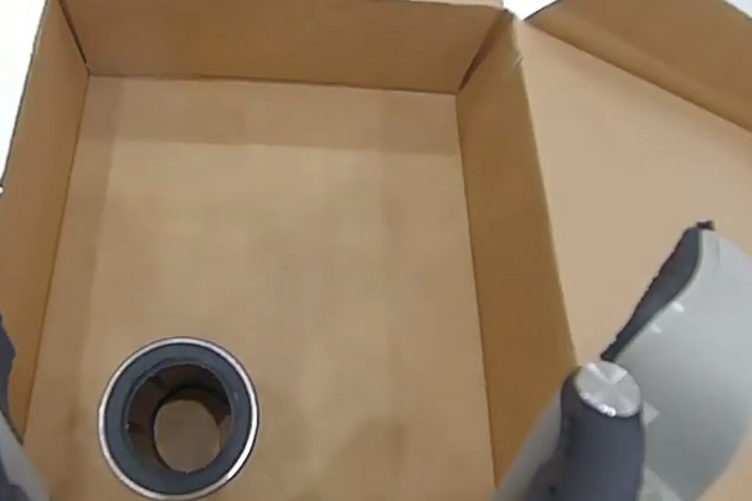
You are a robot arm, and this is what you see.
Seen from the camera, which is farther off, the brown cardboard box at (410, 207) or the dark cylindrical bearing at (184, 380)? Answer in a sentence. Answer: Looking at the brown cardboard box at (410, 207) and the dark cylindrical bearing at (184, 380), the one further back is the brown cardboard box.
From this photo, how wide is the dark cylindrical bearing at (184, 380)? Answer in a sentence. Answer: The width of the dark cylindrical bearing at (184, 380) is 2.0 inches.
